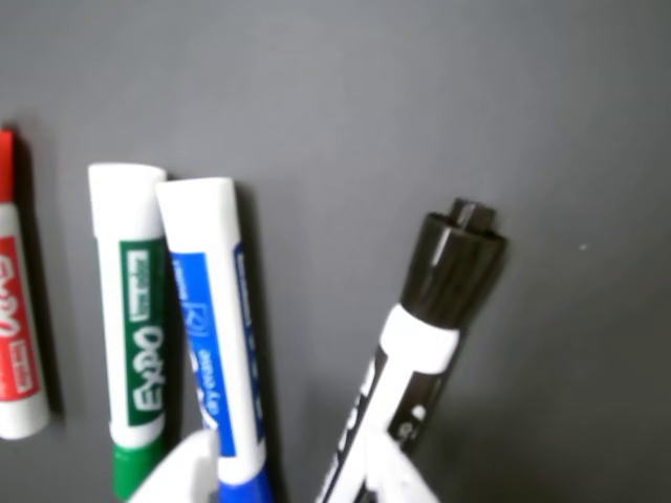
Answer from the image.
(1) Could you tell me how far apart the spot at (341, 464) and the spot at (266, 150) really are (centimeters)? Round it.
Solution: approx 9 centimeters
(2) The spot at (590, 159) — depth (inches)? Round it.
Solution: Around 3 inches.
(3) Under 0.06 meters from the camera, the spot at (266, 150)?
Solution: No
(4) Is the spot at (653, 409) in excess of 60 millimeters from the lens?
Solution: Yes
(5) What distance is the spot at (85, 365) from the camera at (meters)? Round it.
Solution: Somewhere near 0.15 meters.
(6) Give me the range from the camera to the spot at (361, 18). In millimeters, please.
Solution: Roughly 88 millimeters.
